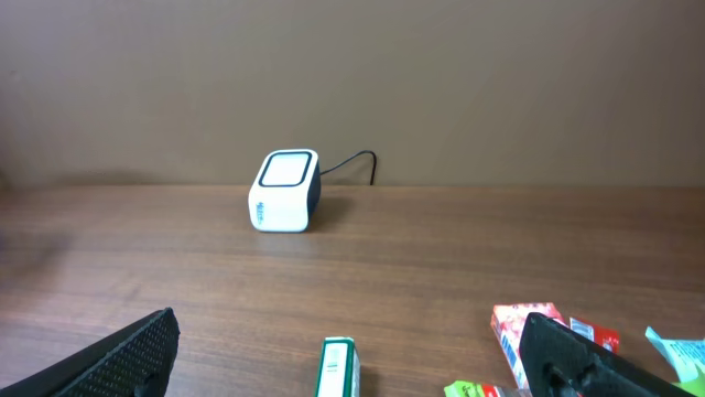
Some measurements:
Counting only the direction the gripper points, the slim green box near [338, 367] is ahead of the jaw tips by 11.7 centimetres.
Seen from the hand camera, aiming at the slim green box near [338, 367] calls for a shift down.
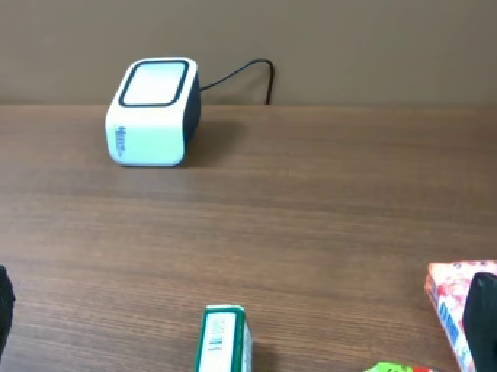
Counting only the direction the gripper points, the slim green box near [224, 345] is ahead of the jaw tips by 11.7 centimetres.
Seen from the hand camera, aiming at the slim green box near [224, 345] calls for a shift down.
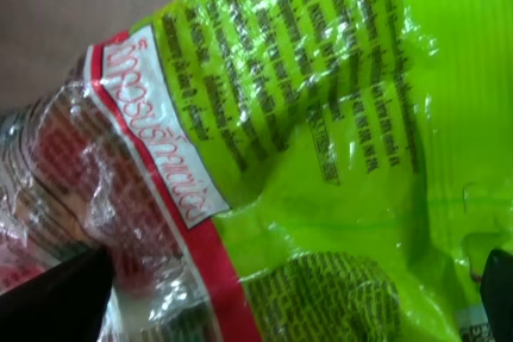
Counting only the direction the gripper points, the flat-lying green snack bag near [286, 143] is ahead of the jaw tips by 0.8 centimetres.
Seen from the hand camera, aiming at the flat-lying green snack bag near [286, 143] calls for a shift up.
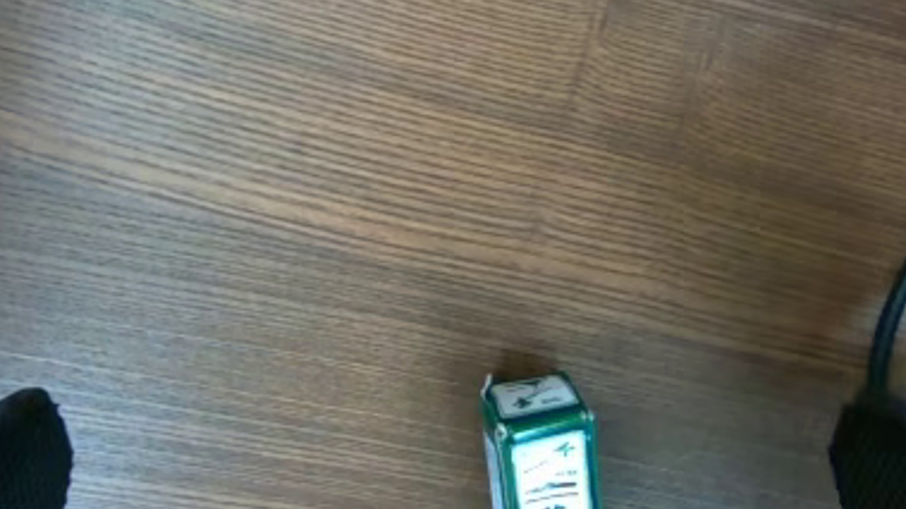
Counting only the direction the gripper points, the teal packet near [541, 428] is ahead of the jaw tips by 9.4 centimetres.
